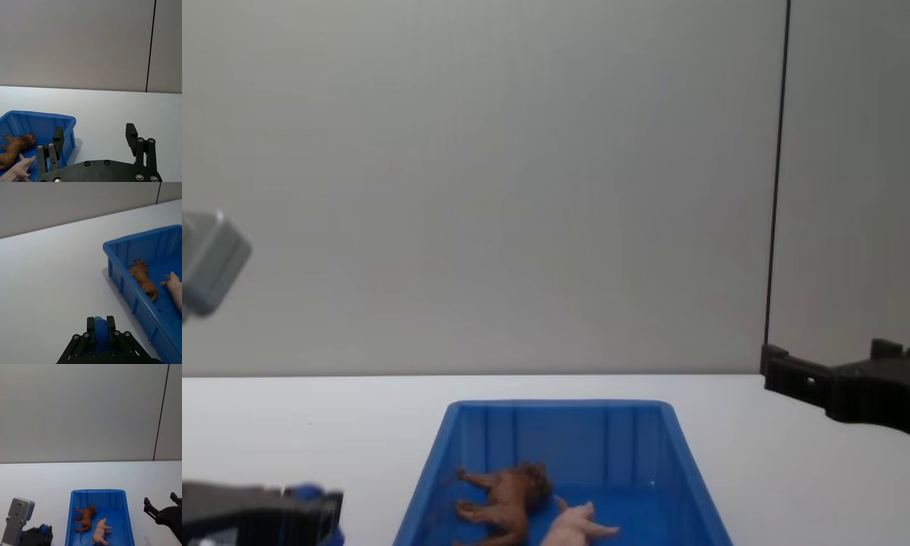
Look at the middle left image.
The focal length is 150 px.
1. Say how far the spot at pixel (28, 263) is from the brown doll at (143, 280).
Roughly 10.0 in
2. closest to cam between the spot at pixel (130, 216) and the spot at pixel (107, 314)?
The spot at pixel (107, 314)
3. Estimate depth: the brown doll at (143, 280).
Roughly 9.9 in
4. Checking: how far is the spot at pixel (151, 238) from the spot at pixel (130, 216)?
Roughly 9.8 in
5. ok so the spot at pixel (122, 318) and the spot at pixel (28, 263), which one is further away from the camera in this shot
The spot at pixel (28, 263)
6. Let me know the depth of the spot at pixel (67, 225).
Roughly 18.8 in
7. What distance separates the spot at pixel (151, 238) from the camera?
Roughly 11.3 in
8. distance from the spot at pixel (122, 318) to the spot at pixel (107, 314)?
Roughly 1.0 in
